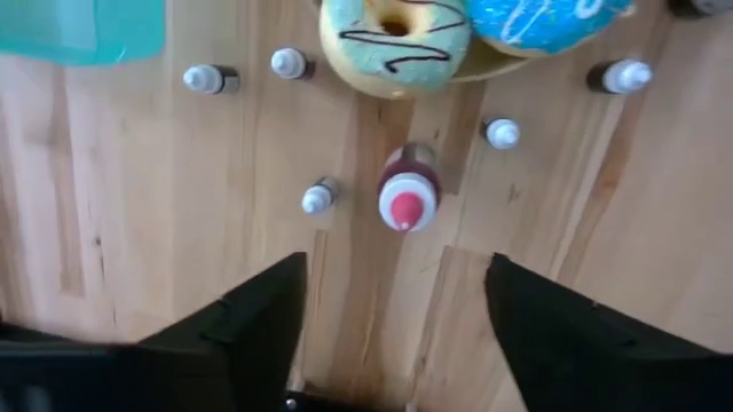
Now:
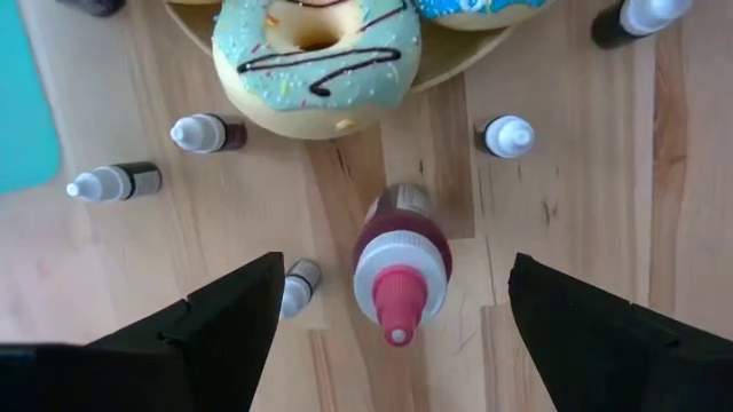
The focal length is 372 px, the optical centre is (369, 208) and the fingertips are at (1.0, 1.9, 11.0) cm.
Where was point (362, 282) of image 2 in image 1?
[384, 200]
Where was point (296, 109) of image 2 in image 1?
[371, 75]
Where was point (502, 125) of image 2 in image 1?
[501, 124]
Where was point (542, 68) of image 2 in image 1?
[543, 92]
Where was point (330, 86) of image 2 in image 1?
[399, 66]
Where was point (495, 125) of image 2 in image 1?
[496, 122]
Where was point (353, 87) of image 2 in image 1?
[413, 72]
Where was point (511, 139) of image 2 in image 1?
[503, 136]
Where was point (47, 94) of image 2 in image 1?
out of view
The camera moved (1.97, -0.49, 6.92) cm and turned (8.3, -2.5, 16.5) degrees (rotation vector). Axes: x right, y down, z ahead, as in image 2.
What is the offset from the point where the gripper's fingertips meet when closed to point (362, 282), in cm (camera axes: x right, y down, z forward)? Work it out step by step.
Same point in image 1: (384, 200)
Lens distortion: small
Without the rotation = (384, 200) rotated by (-8.3, 2.5, -16.5) degrees = (405, 247)
Shift in x = 405 - 362 = 43 px
Pixels from centre = 405 - 369 = 36 px
Depth = (focal length * move right - pixels from centre * move ahead) / shift = (372 * 1.97 - 36 * 6.92) / 43 = (732.84 - 249.12) / 43 = 483.72 / 43 = 11.2 cm
Right of the camera = (x - centre x) * depth / focal length = (362 - 369) * 11.2 / 372 = -0.2 cm
Down from the camera = (y - centre y) * depth / focal length = (282 - 208) * 11.2 / 372 = 2.2 cm
From the fingertips = (right, down, depth) - fingertips = (-0.2, 2.2, 11.2) - (1.0, 1.9, 11.0) = (-1.2, 0.3, 0.2) cm
Would the fingertips close on that exact spot? yes
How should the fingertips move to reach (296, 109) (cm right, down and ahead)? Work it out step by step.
Same point in image 1: (371, 75)
Lens distortion: small
Without the rotation = (371, 75) rotated by (-8.3, 2.5, -16.5) degrees = (358, 135)
Shift in x = 358 - 296 = 62 px
Pixels from centre = 358 - 369 = -11 px
Depth = (focal length * move right - pixels from centre * move ahead) / shift = (372 * 1.97 - (-11) * 6.92) / 62 = (732.84 - (-76.12)) / 62 = 808.96 / 62 = 13.0 cm
Right of the camera = (x - centre x) * depth / focal length = (296 - 369) * 13.0 / 372 = -2.6 cm
Down from the camera = (y - centre y) * depth / focal length = (109 - 208) * 13.0 / 372 = -3.5 cm
From the fingertips = (right, down, depth) - fingertips = (-2.6, -3.5, 13.0) - (1.0, 1.9, 11.0) = (-3.6, -5.4, 2.0) cm
Would the fingertips close on that exact spot? no
